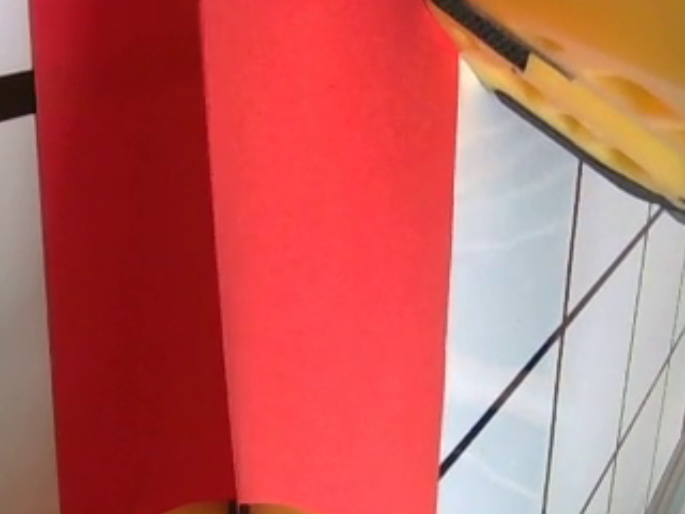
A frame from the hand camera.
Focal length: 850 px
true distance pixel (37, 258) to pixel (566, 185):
17.6 cm.
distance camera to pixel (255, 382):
11.5 cm.
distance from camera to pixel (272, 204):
11.1 cm.
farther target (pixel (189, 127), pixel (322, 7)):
Pixel (322, 7).
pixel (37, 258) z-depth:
7.9 cm.
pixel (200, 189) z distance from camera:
9.0 cm.
